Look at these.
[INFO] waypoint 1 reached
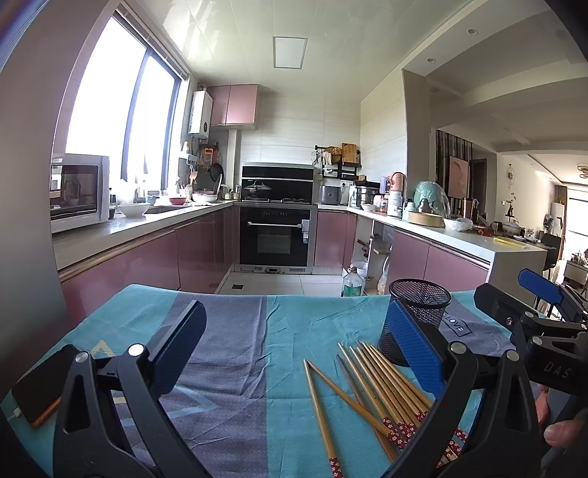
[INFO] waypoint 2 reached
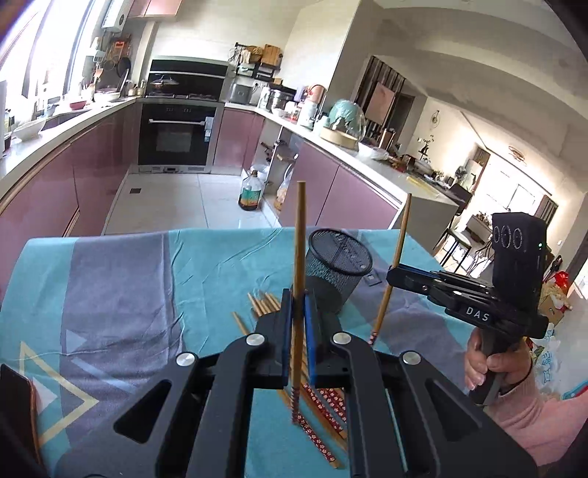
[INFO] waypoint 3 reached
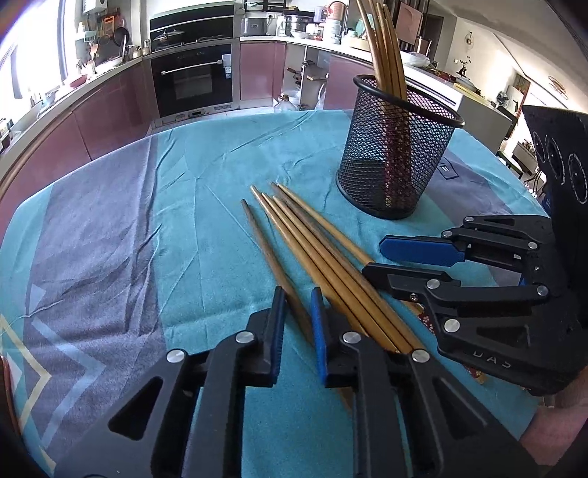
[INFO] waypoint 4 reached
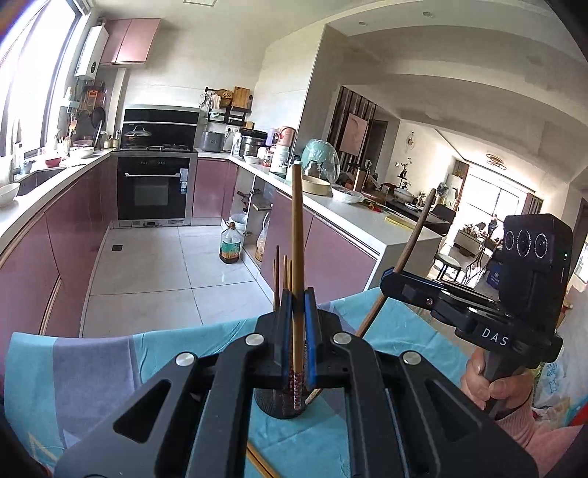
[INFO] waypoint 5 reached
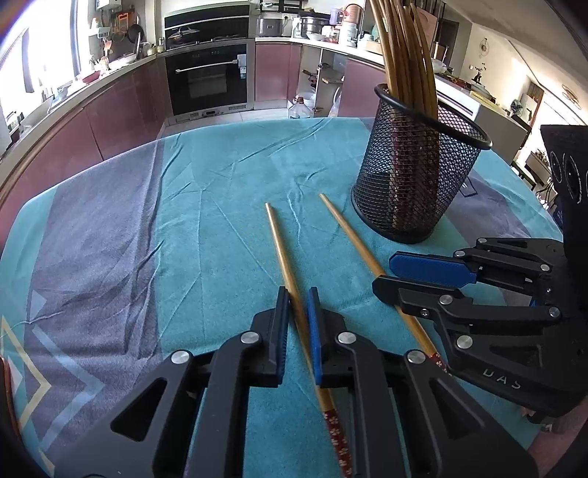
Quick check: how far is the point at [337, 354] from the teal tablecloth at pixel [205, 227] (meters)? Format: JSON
{"answer_m": 0.12}
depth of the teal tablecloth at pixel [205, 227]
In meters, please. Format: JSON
{"answer_m": 0.15}
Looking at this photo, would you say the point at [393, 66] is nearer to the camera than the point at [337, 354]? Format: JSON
{"answer": false}
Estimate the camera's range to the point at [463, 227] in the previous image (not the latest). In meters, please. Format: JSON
{"answer_m": 4.04}
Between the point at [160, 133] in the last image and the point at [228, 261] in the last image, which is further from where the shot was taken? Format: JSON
{"answer": "point at [160, 133] in the last image"}
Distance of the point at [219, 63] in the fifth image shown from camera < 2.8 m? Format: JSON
{"answer": true}
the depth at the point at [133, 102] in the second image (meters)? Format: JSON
{"answer_m": 1.32}
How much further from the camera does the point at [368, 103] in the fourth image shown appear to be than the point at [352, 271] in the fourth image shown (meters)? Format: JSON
{"answer_m": 2.39}
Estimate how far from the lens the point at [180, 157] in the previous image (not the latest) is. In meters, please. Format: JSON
{"answer_m": 1.84}
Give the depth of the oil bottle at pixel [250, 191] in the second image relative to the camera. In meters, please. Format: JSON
{"answer_m": 1.76}
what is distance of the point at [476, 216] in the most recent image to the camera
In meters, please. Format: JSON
{"answer_m": 0.19}
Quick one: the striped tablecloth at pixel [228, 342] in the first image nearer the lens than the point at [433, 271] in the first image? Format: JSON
{"answer": true}
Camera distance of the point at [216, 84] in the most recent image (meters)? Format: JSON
{"answer_m": 1.65}
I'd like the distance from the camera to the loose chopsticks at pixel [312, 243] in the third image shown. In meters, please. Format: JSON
{"answer_m": 0.15}
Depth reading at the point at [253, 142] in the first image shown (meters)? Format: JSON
{"answer_m": 2.68}
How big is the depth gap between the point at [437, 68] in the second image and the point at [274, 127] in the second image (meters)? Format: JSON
{"answer_m": 0.28}
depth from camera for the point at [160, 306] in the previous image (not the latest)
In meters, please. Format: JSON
{"answer_m": 1.18}
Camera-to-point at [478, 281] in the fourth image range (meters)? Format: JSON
{"answer_m": 2.78}
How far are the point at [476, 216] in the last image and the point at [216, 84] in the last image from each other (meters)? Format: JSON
{"answer_m": 2.22}
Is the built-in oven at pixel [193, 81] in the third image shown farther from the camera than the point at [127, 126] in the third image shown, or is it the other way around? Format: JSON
{"answer": "built-in oven at pixel [193, 81] in the third image shown"}
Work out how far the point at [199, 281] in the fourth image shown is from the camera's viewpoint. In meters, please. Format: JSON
{"answer_m": 1.51}
